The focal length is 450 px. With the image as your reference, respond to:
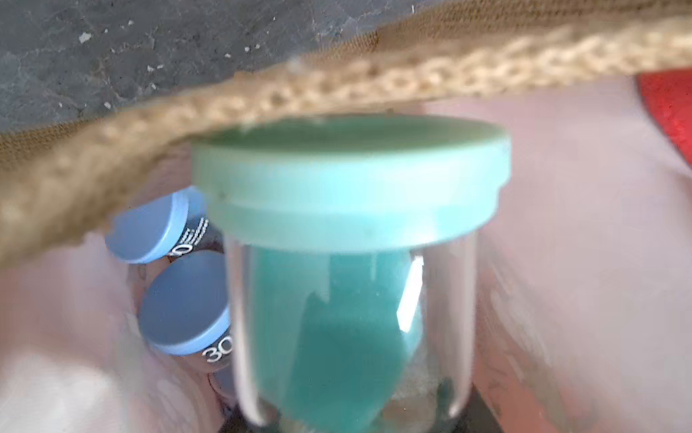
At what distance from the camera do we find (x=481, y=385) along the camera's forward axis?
6.21 inches

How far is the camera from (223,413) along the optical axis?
0.230 m

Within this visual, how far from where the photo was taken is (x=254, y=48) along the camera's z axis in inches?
11.51

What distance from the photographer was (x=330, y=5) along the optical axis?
31.0 centimetres

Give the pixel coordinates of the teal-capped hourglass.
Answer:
(351, 289)

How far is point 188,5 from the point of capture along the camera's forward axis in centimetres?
27.4

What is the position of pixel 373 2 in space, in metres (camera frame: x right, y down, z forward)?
(0.021, -0.151, 0.322)

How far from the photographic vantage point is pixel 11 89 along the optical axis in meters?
0.245

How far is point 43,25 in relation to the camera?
247mm

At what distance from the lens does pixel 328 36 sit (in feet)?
1.024
